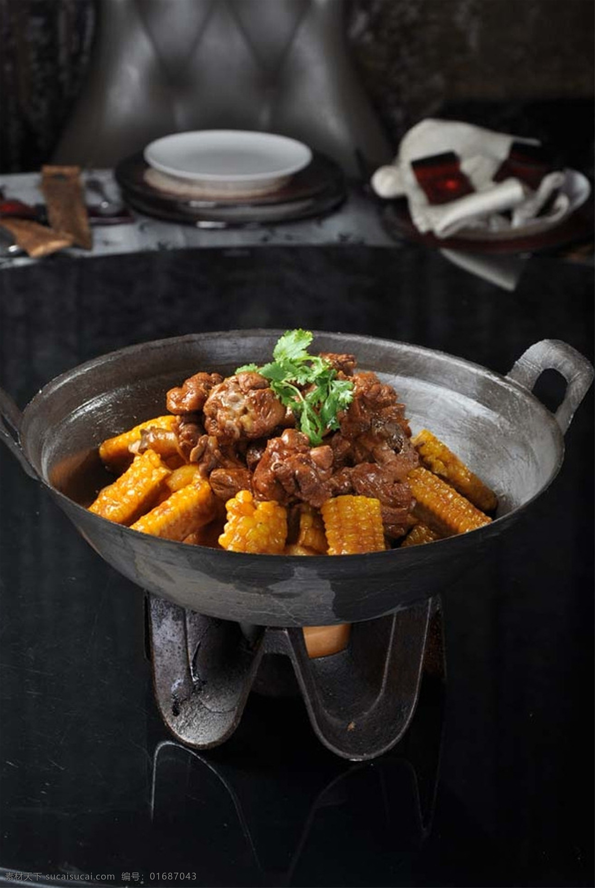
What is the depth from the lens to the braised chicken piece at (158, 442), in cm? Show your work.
Edge pixels: (131, 449), (183, 455)
Actual size parallel to the image plane ≈ 2.7 cm
Size in pixels = √((183 − 131)² + (455 − 449)²) = 52 px
Focal length ≈ 1960 px
Depth = focal length × actual size / size in pixels = 1960 × 2.7 / 52 = 101.8 cm
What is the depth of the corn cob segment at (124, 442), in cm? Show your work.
Edge pixels: (100, 459), (176, 422)
Actual size parallel to the image plane ≈ 4.5 cm
Size in pixels = √((176 − 100)² + (459 − 422)²) = 85 px
Depth = focal length × actual size / size in pixels = 1960 × 4.5 / 85 = 103.8 cm
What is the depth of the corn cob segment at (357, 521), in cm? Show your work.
Edge pixels: (323, 525), (383, 525)
Actual size parallel to the image plane ≈ 2.9 cm
Size in pixels = 383 − 323 = 60 px
Depth = focal length × actual size / size in pixels = 1960 × 2.9 / 60 = 94.7 cm
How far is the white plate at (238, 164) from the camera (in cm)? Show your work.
Edge pixels: (144, 162), (311, 162)
Actual size parallel to the image plane ≈ 16.3 cm
Size in pixels = 311 − 144 = 167 px
Depth = focal length × actual size / size in pixels = 1960 × 16.3 / 167 = 191.3 cm
